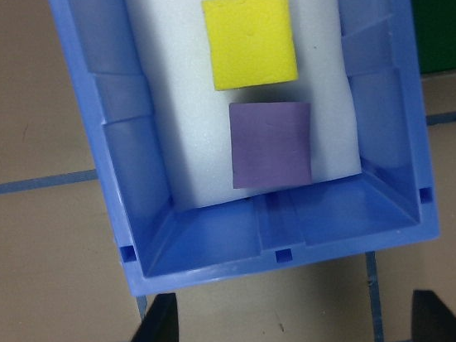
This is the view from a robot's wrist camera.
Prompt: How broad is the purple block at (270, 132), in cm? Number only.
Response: 5.5

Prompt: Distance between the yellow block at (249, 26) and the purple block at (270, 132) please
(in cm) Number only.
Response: 7.3

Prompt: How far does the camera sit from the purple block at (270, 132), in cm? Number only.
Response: 27.4

